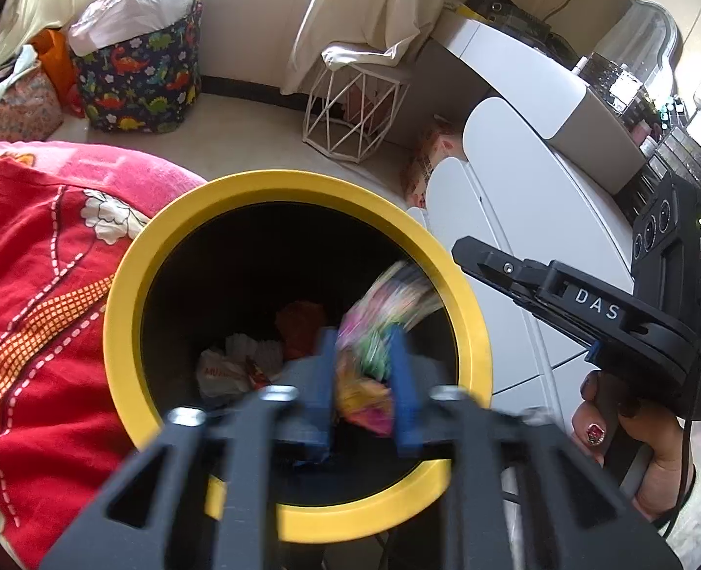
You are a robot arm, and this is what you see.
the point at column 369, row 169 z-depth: 117.7 centimeters
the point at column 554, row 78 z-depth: 35.8 centimeters
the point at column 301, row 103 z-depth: 121.6 centimeters
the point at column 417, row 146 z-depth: 110.2 centimeters
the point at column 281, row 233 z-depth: 27.0 centimeters
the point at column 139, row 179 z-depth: 22.1 centimeters
